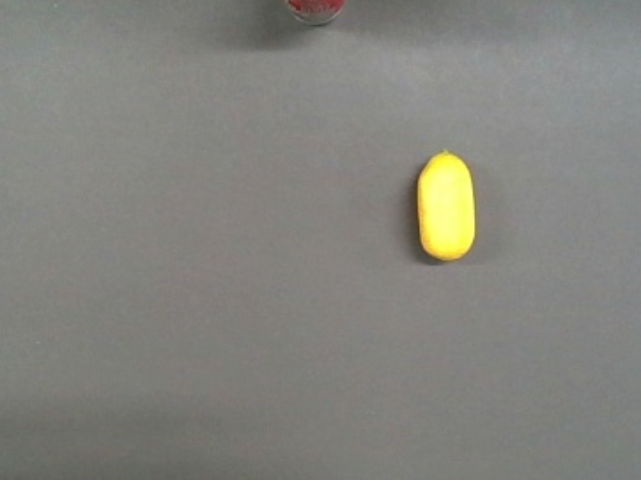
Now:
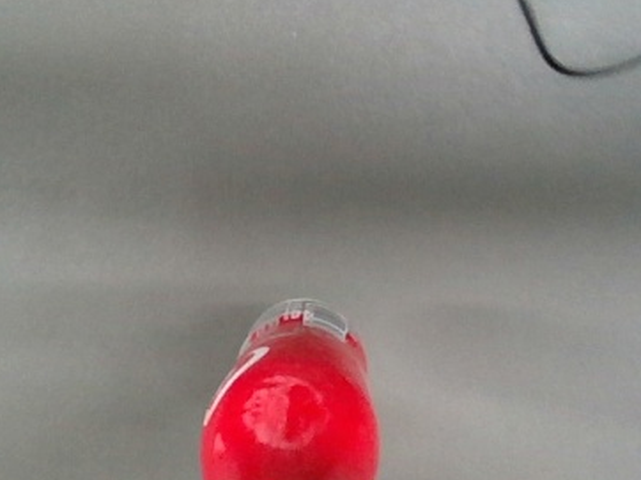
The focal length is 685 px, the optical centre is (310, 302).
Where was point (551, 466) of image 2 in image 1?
[470, 133]
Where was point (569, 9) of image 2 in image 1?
out of view
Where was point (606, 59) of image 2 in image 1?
out of view
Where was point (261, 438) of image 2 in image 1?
out of view
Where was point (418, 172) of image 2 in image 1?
out of view
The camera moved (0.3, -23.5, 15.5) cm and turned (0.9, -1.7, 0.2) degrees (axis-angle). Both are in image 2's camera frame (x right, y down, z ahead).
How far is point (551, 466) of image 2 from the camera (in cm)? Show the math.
Match in image 1: (470, 133)
Lens distortion: small
Corrected for the turn = (470, 133) rotated by (-0.9, 1.7, -0.2) degrees = (490, 143)
Disparity in y = 143 - 466 = -323 px
Pixels from centre = 143 - 302 = -159 px
Depth = (focal length · move down - pixels from centre · move ahead) / disparity = (685 · (-23.5) - (-159) · 15.5) / (-323) = (-16097.5 - (-2464.5)) / (-323) = -13633 / (-323) = 42.2 cm
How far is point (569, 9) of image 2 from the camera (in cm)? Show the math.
Match in image 1: out of view, so can't triangulate
Depth by eye ≈ 37.9 cm
